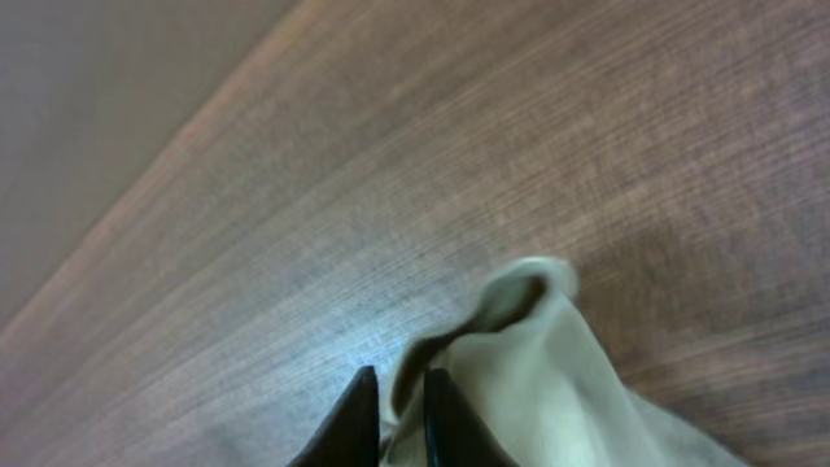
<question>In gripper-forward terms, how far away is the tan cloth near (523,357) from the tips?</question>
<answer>2.8 cm.</answer>
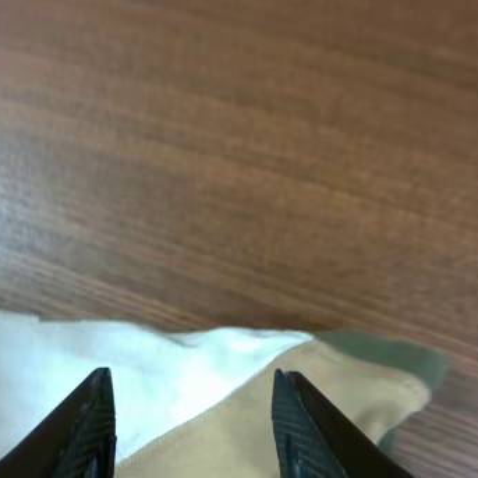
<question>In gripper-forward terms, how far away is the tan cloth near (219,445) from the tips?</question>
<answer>4.2 cm.</answer>
